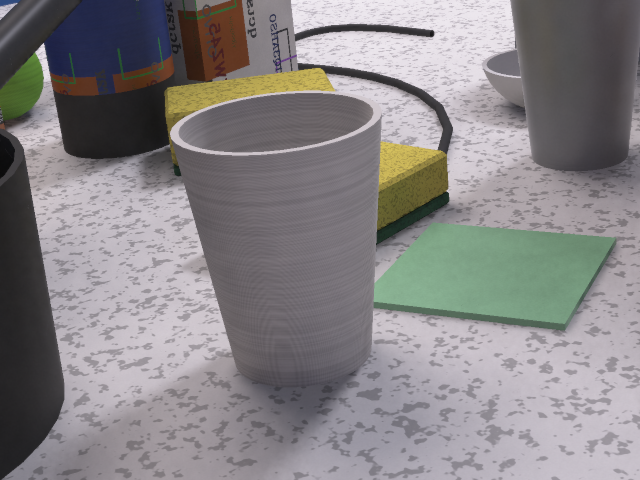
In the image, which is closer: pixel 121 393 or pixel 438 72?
pixel 121 393

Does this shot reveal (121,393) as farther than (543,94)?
No

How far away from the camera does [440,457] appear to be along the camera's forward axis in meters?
0.385

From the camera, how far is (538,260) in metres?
0.512

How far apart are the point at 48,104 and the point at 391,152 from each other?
0.356m

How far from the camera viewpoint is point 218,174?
399mm

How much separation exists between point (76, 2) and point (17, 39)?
0.220 feet

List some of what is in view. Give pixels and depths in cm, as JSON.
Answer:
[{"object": "cup", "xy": [288, 227], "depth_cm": 40.4}]

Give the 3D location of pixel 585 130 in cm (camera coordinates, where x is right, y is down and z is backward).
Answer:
(13.6, -5.6, -60.7)

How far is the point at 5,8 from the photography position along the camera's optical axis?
124.1 centimetres

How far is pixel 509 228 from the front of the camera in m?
0.556

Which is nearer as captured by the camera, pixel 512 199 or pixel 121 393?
pixel 121 393

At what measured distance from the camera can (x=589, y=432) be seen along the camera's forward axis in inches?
15.33

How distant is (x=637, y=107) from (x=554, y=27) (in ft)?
0.482

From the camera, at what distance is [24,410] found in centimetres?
40.6

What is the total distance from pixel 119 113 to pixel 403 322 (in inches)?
11.80

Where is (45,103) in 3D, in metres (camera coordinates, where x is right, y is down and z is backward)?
(-0.199, -0.099, -0.858)

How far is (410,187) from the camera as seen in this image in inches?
22.24
